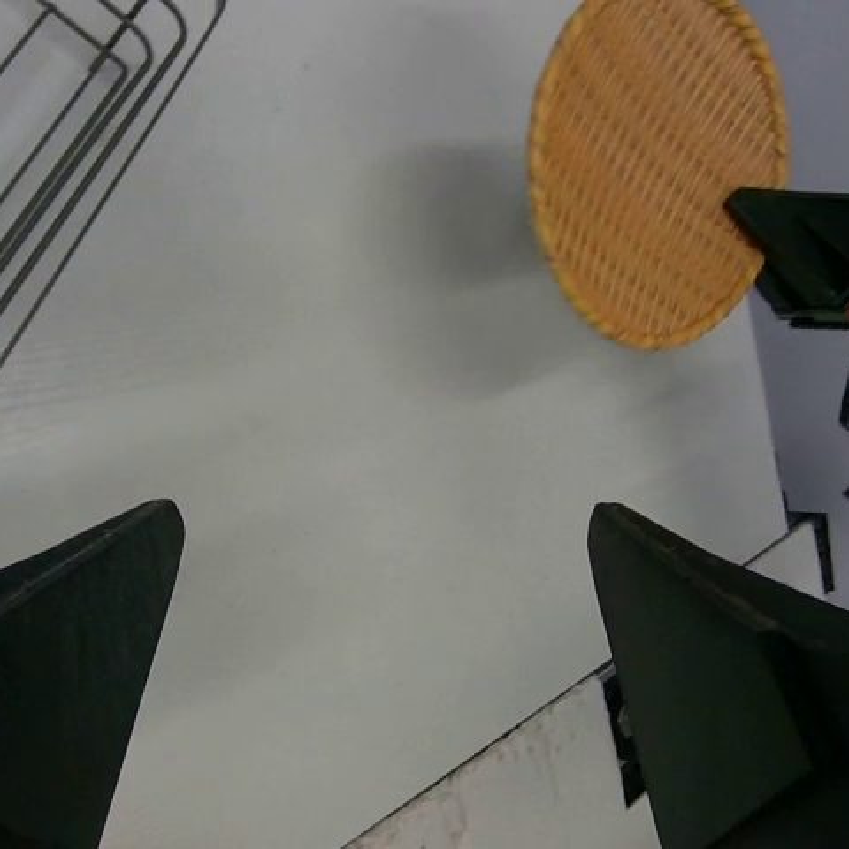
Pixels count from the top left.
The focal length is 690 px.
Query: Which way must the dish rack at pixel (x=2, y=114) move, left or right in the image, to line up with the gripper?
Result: right
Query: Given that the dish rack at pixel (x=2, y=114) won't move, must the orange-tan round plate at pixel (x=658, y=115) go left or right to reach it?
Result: left
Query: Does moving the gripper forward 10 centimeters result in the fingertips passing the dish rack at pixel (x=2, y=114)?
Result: no
